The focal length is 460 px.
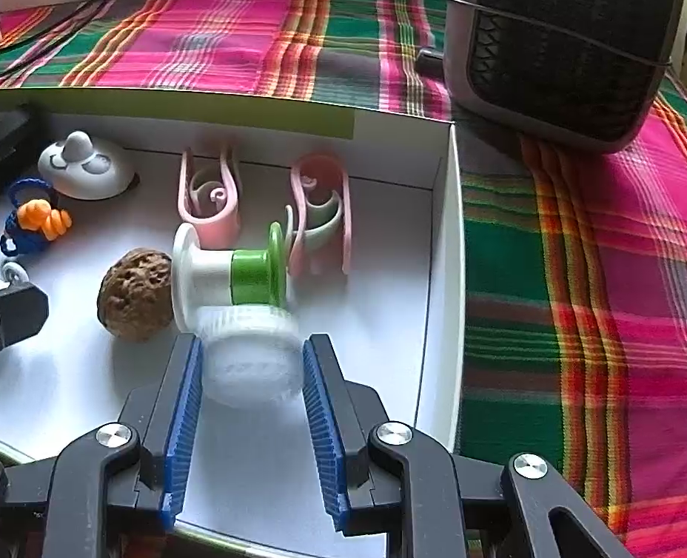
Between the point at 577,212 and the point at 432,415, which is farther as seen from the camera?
the point at 577,212

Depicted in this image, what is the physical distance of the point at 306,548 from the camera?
0.354 feet

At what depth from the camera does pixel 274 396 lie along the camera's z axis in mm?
115

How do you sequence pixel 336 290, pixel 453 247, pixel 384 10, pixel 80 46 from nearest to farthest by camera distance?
pixel 453 247 < pixel 336 290 < pixel 80 46 < pixel 384 10

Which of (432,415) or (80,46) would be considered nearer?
(432,415)

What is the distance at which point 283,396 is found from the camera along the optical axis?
116mm

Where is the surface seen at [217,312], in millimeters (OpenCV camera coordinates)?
(-33, 9, 117)

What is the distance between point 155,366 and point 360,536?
0.081m

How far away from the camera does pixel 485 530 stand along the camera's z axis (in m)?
0.076

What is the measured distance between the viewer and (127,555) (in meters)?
0.100

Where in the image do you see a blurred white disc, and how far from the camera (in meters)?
(255,367), 0.108 meters

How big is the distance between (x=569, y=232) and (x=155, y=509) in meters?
0.184

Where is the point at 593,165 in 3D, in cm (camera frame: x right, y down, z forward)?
(13.6, -5.5, 21.2)

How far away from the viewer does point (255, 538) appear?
0.108 metres

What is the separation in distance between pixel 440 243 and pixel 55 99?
0.179 metres

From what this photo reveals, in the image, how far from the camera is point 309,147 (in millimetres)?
175

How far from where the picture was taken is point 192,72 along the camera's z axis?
231mm

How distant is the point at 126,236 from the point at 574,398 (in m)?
0.174
